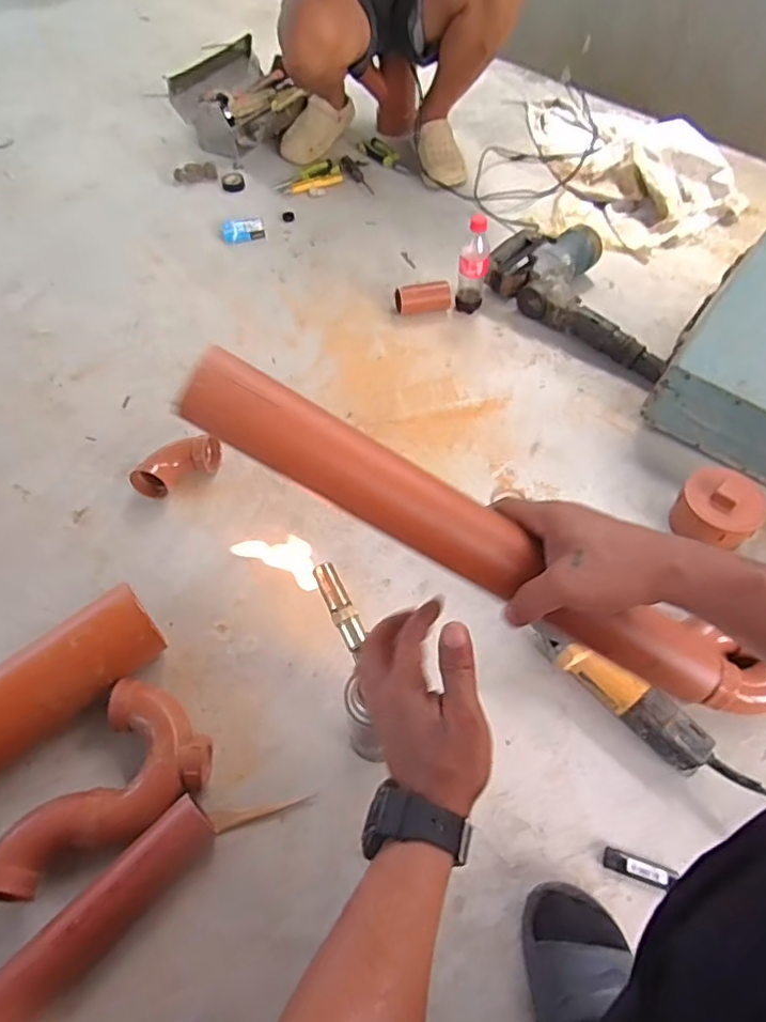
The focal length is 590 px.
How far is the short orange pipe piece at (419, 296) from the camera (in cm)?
122.2
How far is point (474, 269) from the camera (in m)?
1.14
